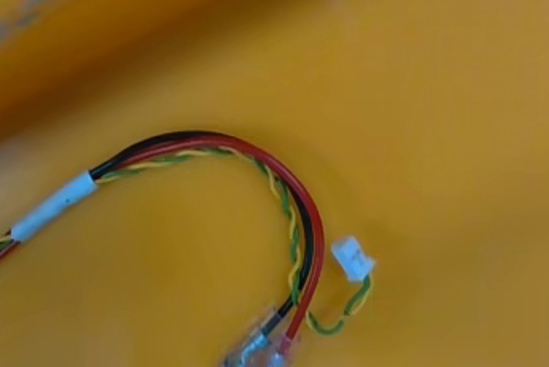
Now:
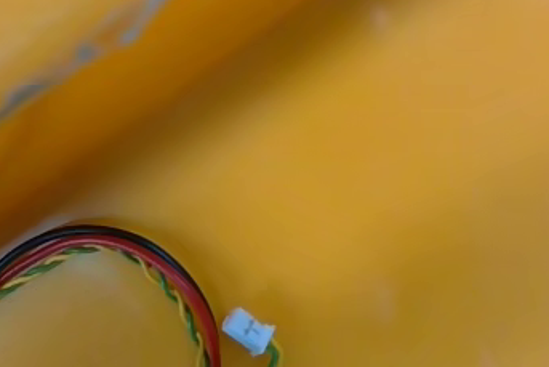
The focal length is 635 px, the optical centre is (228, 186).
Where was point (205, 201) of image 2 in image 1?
[263, 66]
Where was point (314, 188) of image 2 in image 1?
[364, 64]
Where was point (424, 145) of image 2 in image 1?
[468, 35]
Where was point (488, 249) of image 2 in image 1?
[508, 136]
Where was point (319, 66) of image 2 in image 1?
out of view
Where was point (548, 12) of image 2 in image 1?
out of view
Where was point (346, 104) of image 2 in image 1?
out of view
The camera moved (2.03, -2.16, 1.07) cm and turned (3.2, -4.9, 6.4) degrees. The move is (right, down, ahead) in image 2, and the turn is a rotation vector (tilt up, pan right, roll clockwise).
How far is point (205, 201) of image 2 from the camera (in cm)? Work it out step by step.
In image 1: (263, 66)
Lens distortion: small
Without the rotation = (263, 66) rotated by (-3.2, 4.9, -6.4) degrees = (306, 95)
Parallax in y = 95 - 201 = -106 px
Pixels from centre = 95 - 186 = -91 px
Depth = (focal length · move down - pixels from centre · move ahead) / parallax = (635 · (-2.16) - (-91) · 1.07) / (-106) = (-1371.6 - (-97.37)) / (-106) = -1274.23 / (-106) = 12.0 cm
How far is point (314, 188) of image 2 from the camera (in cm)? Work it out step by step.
In image 1: (364, 64)
Lens distortion: small
Without the rotation = (364, 64) rotated by (-3.2, 4.9, -6.4) degrees = (407, 81)
Parallax in y = 81 - 188 = -107 px
Pixels from centre = 81 - 186 = -105 px
Depth = (focal length · move down - pixels from centre · move ahead) / parallax = (635 · (-2.16) - (-105) · 1.07) / (-107) = (-1371.6 - (-112.35)) / (-107) = -1259.25 / (-107) = 11.8 cm
